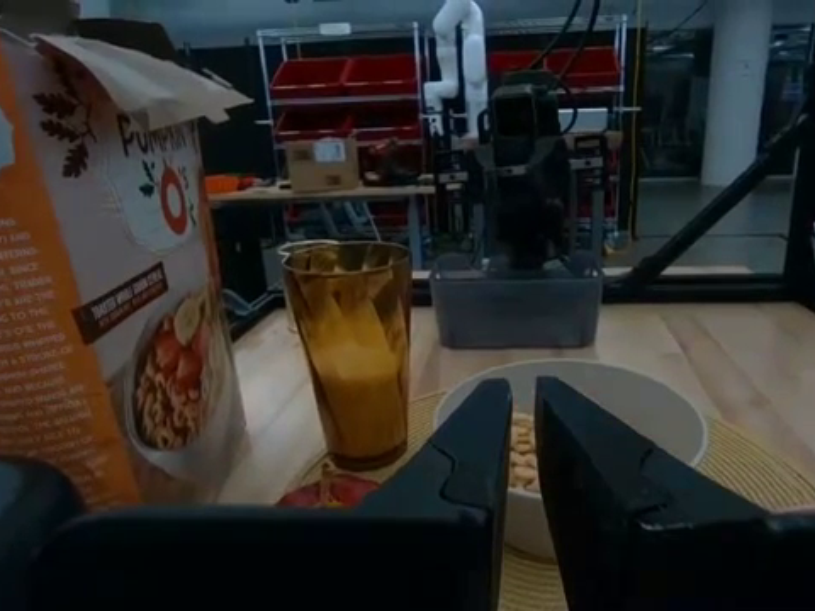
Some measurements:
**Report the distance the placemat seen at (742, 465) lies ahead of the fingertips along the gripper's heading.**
0.244m

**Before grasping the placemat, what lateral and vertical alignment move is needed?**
right by 0.182m; down by 0.189m

